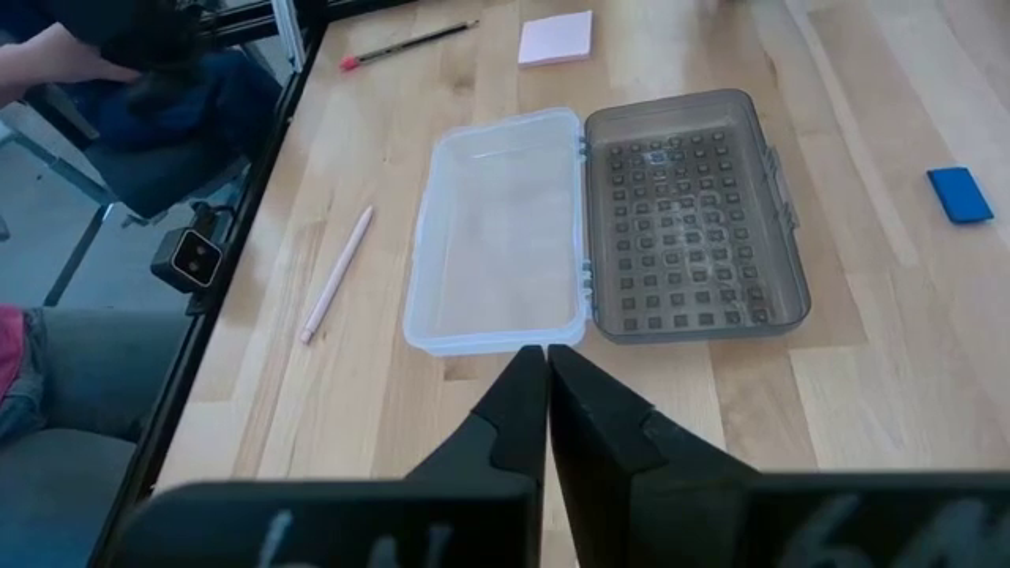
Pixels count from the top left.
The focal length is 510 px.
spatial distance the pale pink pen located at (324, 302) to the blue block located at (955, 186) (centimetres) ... 49.6
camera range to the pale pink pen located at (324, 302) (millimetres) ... 442
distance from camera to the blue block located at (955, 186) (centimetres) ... 36.0
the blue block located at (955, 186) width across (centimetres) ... 2.9
